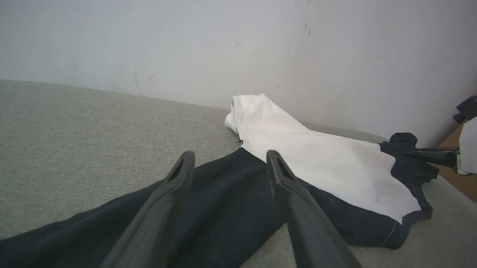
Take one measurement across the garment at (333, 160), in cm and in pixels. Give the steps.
Actual size: about 32.2 cm
Edge pixels: (228, 114), (413, 196)
Size in the image = sqrt((413 - 228)^2 + (196 - 114)^2) = 202 px
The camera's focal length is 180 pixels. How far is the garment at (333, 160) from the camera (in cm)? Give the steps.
Depth = focal length * actual size / size in the image = 180 * 32.2 / 202 = 28.7 cm
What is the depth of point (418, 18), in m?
0.496
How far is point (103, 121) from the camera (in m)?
0.253
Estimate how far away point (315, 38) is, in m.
0.487
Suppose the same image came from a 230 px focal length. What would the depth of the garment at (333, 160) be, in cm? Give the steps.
Depth = focal length * actual size / size in the image = 230 * 32.2 / 202 = 36.7 cm
